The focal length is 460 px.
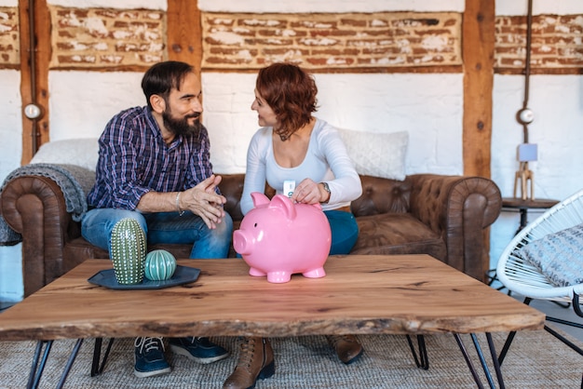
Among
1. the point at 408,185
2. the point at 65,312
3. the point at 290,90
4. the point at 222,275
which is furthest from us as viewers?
the point at 408,185

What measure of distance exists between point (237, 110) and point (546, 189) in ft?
7.77

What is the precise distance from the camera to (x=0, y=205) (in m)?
2.20

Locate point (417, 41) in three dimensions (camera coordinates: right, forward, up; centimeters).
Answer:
(92, 336, 112)

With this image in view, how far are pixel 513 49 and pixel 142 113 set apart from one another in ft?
8.94

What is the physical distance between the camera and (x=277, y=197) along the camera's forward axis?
1.30m

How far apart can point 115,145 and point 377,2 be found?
224 centimetres

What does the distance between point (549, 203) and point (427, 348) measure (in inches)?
57.7

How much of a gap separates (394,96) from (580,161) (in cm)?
148

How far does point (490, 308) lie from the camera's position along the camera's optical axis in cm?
104

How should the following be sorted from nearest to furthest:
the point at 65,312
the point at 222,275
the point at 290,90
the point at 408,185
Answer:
the point at 65,312, the point at 222,275, the point at 290,90, the point at 408,185

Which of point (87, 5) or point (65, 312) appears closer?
point (65, 312)

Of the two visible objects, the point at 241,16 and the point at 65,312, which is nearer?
the point at 65,312

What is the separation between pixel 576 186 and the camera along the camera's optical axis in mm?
3445

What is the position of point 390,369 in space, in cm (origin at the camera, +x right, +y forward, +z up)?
(38, 177, -67)

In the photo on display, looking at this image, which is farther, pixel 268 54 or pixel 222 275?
pixel 268 54

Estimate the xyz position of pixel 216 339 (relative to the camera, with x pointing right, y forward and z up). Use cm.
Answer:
(-34, 208, -65)

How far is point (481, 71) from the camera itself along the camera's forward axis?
3.36m

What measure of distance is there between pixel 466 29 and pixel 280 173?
210 cm

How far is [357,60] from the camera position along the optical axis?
3.37m

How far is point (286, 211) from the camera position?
1.29 metres

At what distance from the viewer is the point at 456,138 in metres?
3.43

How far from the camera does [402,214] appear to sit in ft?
9.34
